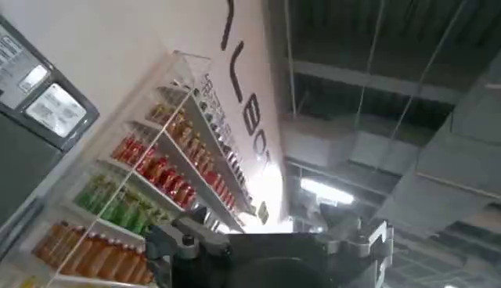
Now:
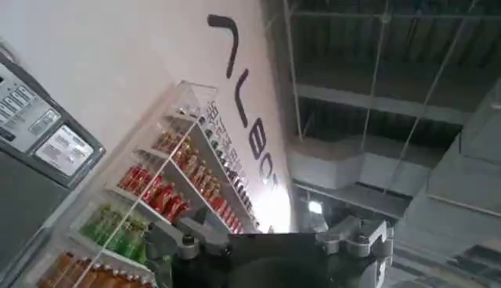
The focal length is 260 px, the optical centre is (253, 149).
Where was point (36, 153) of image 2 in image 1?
[26, 110]
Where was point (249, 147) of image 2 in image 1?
[243, 123]
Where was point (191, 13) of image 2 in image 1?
out of view
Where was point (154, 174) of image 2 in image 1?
[148, 146]
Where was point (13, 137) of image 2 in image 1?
[1, 92]
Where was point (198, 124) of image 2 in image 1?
[192, 97]
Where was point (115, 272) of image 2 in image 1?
[111, 241]
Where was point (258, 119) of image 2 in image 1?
[253, 94]
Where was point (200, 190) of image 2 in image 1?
[194, 163]
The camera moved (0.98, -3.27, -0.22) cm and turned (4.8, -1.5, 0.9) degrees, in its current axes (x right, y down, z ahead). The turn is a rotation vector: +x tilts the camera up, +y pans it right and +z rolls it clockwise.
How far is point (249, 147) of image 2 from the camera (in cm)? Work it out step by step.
Same point in image 1: (243, 123)
Lens distortion: small
Without the rotation = (243, 123) rotated by (-4.8, 1.5, -0.9) degrees = (250, 145)
Parallax in y = 145 − 147 = -2 px, too small to triangulate
Depth by eye ≈ 357.8 cm
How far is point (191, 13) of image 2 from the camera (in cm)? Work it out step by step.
Same point in image 1: out of view, so can't triangulate
Depth by eye ≈ 198.8 cm
